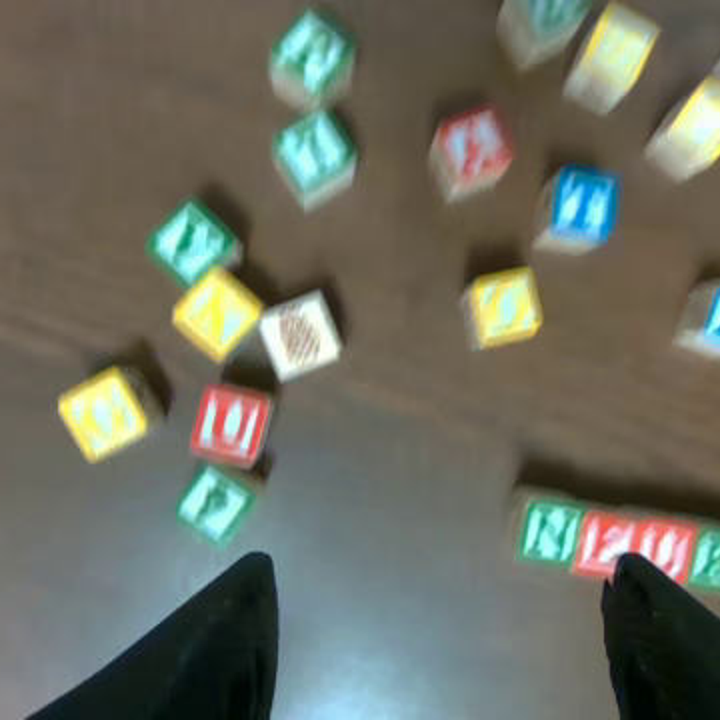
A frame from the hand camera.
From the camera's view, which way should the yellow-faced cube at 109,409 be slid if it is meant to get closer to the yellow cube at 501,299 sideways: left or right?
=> Right.
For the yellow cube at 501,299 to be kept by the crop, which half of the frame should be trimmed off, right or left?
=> Left.
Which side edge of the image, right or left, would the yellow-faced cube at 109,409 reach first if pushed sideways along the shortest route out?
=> Left.
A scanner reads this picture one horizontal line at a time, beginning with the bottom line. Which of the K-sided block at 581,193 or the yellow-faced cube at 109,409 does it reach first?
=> The yellow-faced cube.
